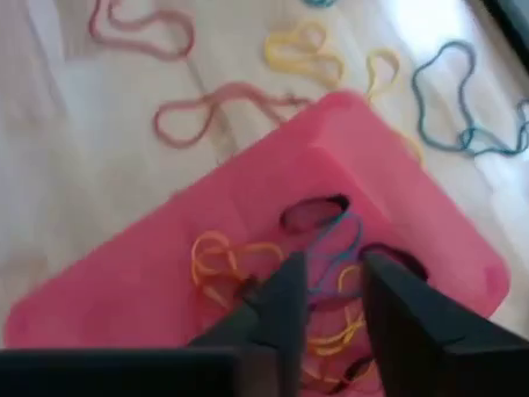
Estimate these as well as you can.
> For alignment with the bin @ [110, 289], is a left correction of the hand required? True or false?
True.
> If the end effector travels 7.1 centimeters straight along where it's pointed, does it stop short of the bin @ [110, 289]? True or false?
True.
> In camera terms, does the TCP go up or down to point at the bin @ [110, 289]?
Down.
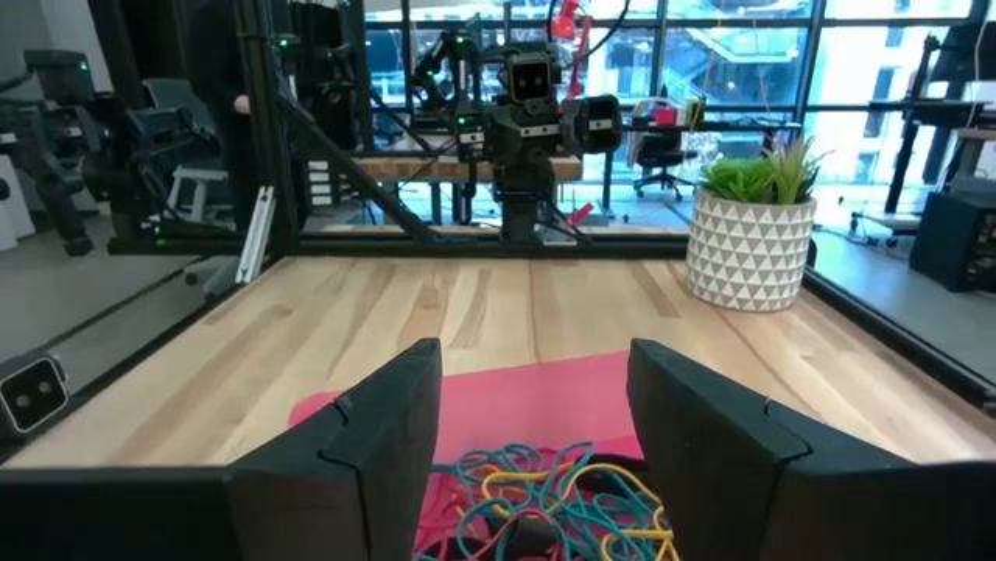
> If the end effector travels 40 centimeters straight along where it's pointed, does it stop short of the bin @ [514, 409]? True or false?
False.
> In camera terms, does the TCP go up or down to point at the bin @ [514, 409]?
Down.
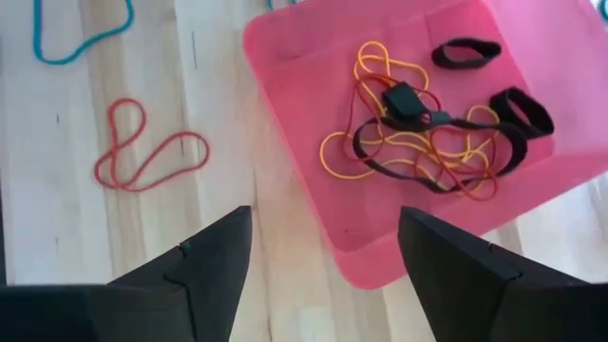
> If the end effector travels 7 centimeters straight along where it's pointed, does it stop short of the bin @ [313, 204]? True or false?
True.
